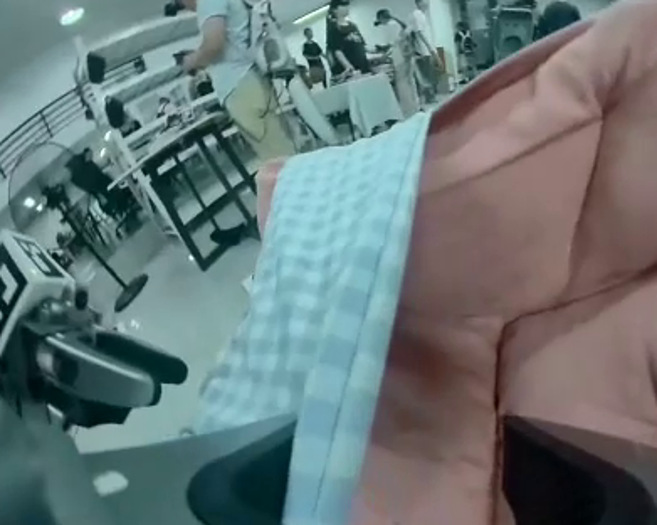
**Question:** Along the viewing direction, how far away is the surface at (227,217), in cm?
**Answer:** 242.9 cm.

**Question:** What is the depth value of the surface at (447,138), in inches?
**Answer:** 7.1 in.

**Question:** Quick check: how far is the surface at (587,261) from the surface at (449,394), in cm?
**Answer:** 17.4 cm.

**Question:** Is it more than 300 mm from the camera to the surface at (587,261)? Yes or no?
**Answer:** No.

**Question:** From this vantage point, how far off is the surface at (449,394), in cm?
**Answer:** 20.3 cm.

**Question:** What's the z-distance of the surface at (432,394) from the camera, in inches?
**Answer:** 8.3 in.

